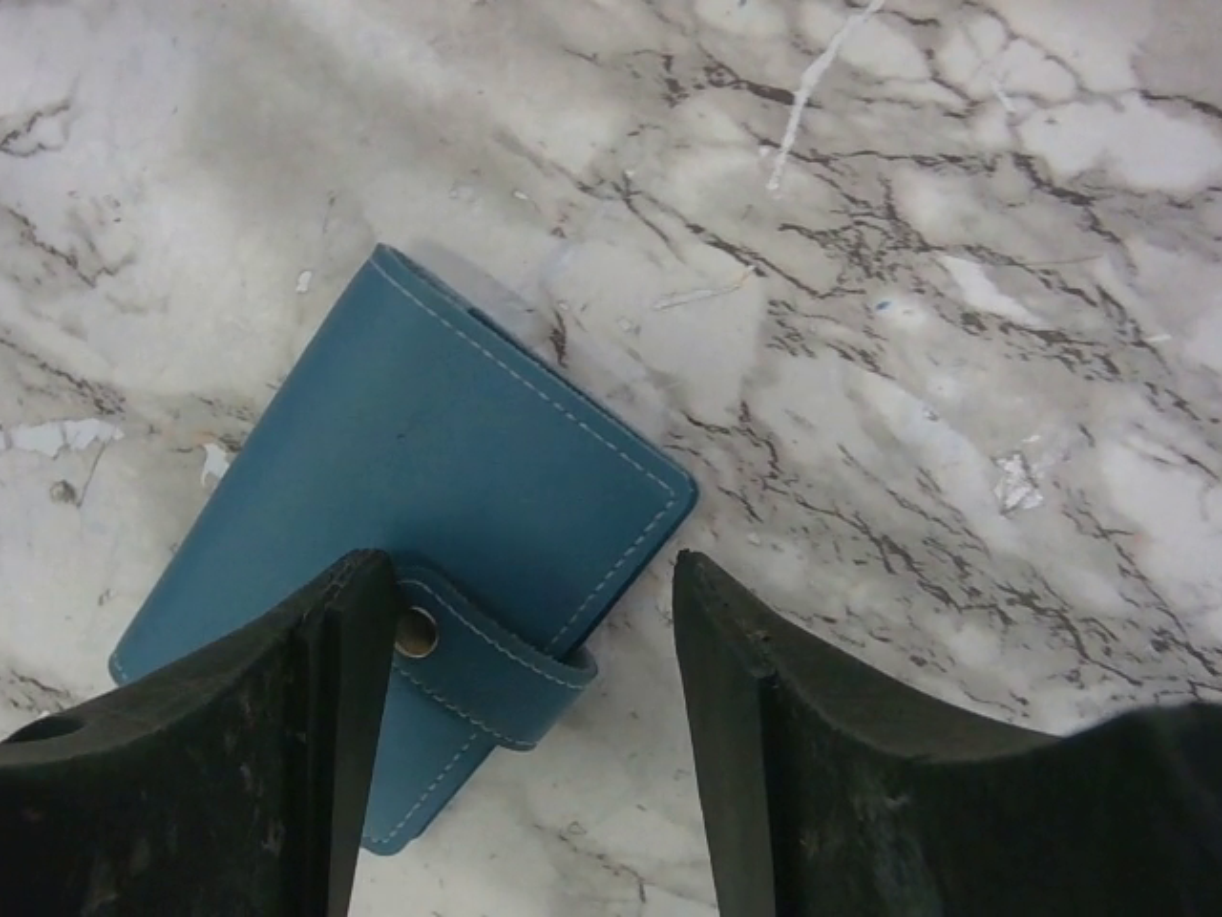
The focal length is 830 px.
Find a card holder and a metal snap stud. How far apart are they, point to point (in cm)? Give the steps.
Card holder: pixel (432, 453), depth ≈ 15.1 cm
Metal snap stud: pixel (415, 625), depth ≈ 15.3 cm
Difference across the image ≈ 3.2 cm
Depth difference = 15.3 − 15.1 = 0.2 cm
Straight-line distance = √(difference across the image² + depth difference²) = √(3.2² + 0.2²) = 3.2 cm
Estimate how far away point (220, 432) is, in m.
0.17
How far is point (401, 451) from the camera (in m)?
0.15
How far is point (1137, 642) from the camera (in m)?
0.16
